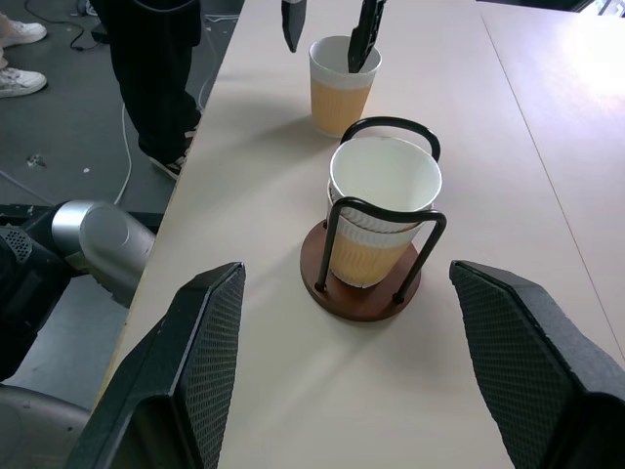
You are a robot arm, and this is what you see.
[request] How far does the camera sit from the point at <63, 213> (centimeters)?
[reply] roughly 43.3 cm
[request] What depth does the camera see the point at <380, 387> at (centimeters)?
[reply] roughly 28.2 cm
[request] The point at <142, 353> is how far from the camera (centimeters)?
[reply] roughly 6.5 cm
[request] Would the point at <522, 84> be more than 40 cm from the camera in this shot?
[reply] yes
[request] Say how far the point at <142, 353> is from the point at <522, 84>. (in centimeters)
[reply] roughly 60.7 cm
